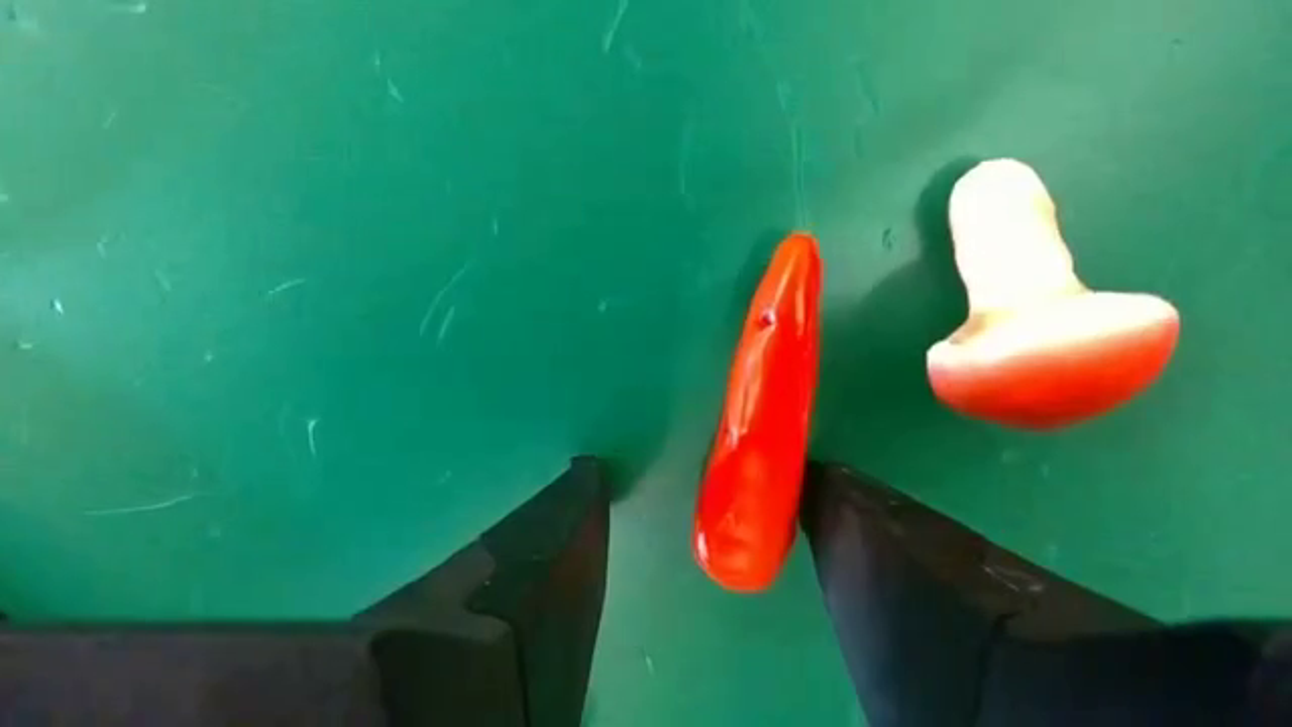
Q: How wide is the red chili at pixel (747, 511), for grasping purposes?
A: A gripper closing on the red chili at pixel (747, 511) needs an opening of about 13 mm.
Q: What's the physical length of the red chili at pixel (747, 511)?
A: The real-world length of the red chili at pixel (747, 511) comes to approximately 54 mm.
